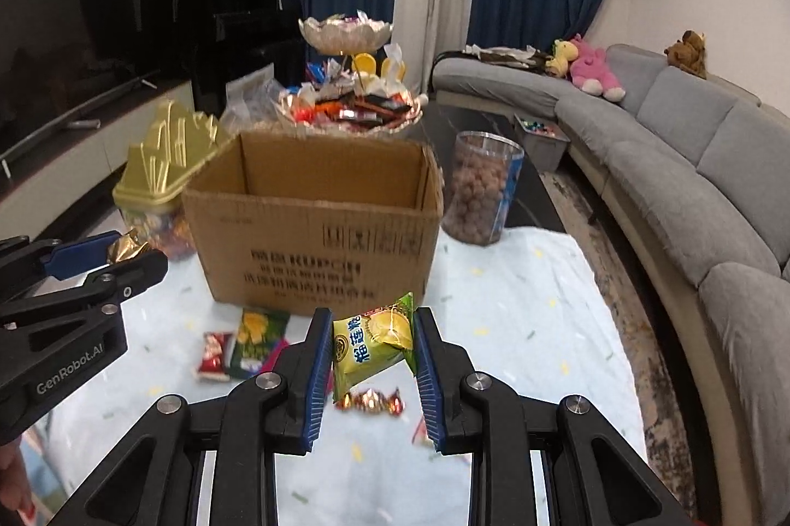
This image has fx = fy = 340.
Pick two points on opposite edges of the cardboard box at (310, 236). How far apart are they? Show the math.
Physical size ≈ 20.6 cm
Edge pixels: (306, 315), (317, 135)
Size in pixels = √((317 - 306)² + (315 - 135)²) = 180 px
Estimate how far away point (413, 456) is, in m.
0.237
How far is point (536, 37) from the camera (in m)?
2.162
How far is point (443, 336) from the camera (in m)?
0.346
